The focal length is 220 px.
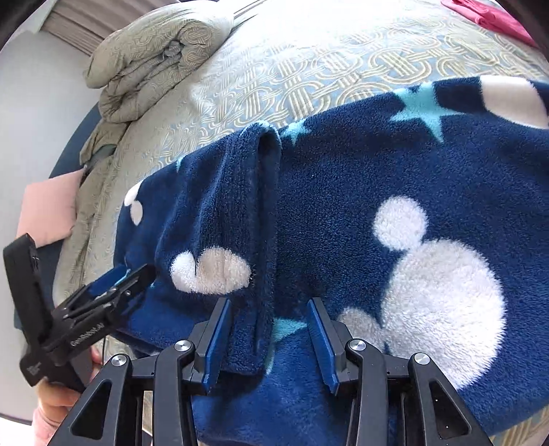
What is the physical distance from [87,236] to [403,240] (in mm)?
871

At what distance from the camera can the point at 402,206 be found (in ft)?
0.353

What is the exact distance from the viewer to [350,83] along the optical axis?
20.6 cm

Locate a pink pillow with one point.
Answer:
[48,211]

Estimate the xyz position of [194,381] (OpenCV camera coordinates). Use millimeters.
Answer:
(-27, 53, 59)

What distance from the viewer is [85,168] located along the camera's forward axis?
867 millimetres

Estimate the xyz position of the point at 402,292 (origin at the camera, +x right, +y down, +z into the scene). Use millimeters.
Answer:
(64, 33, 94)

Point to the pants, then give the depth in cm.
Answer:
(254, 244), 12.7 cm

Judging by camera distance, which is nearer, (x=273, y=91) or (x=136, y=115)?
(x=273, y=91)

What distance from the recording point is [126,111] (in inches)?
30.30

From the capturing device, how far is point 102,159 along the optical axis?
0.804m

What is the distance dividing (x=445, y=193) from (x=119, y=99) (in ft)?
3.916

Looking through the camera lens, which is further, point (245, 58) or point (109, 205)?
point (109, 205)

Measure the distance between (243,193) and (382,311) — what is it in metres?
0.101

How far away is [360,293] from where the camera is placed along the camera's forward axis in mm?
107

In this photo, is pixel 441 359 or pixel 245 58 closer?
pixel 441 359

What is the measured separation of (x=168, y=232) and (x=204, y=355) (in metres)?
0.129

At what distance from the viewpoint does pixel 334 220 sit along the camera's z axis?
126mm

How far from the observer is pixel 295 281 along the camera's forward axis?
0.422ft
